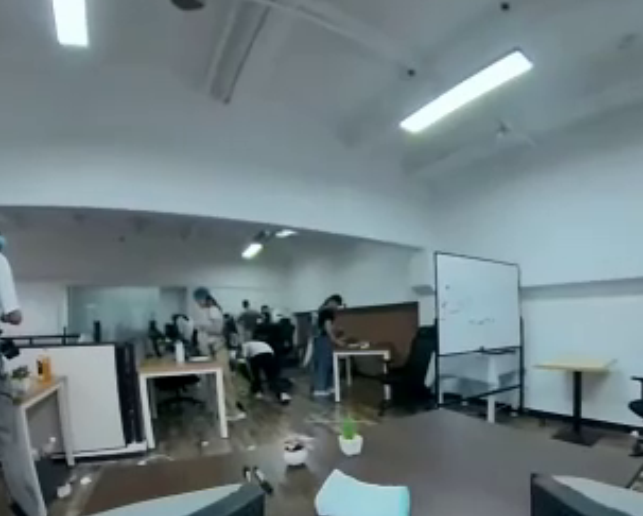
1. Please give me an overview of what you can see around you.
I'm looking across a dark tabletop with small white pots on it into an office-like room with white walls. Several people are standing or bending over near desks and chairs further back. A whiteboard on a dark frame stands to the right, near a small table with a pale top.
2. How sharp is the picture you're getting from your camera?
Rather soft and blurry.
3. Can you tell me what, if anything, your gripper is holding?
Nothing that I can see.
4. Roughly how far is the surface at (185, 92) from the spot near (363, 504) in the actual scene?
approx 3.74 m
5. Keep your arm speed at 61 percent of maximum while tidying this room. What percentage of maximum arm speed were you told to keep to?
61 percent.
6. Is the surface at (134, 264) located more distant from the camera compared to the spot near (363, 504)? Return a boolean.
true
